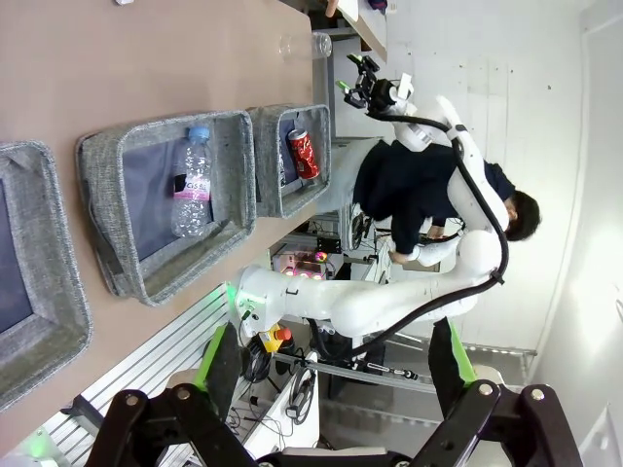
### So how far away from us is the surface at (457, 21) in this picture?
The camera is 2725 millimetres from the surface at (457, 21).

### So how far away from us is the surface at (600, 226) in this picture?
The camera is 2322 millimetres from the surface at (600, 226).

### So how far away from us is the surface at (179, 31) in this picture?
The camera is 462 millimetres from the surface at (179, 31).

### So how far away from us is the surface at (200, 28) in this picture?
The camera is 503 millimetres from the surface at (200, 28).

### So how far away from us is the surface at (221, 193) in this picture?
The camera is 615 millimetres from the surface at (221, 193).

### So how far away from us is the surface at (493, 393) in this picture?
The camera is 92 millimetres from the surface at (493, 393).

